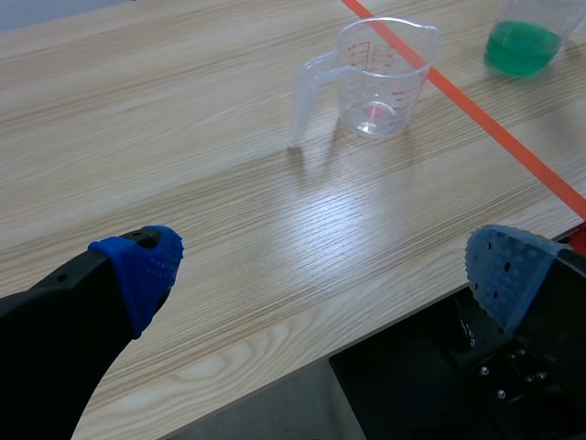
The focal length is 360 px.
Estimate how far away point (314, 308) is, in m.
0.281
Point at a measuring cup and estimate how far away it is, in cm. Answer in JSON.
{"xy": [381, 84], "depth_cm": 30.7}
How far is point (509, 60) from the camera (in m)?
0.419
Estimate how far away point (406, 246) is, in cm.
30.9
